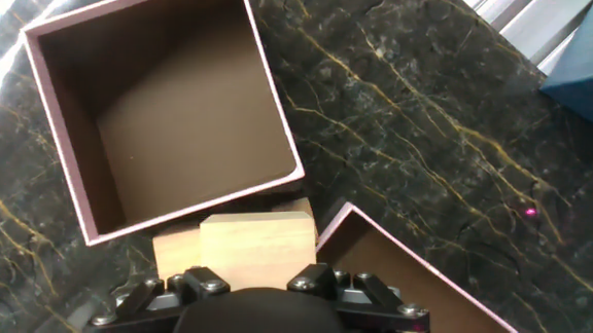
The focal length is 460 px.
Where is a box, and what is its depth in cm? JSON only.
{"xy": [173, 137], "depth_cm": 36.1}
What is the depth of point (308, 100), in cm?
35.9
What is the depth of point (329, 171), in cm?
35.8
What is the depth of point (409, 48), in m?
0.355
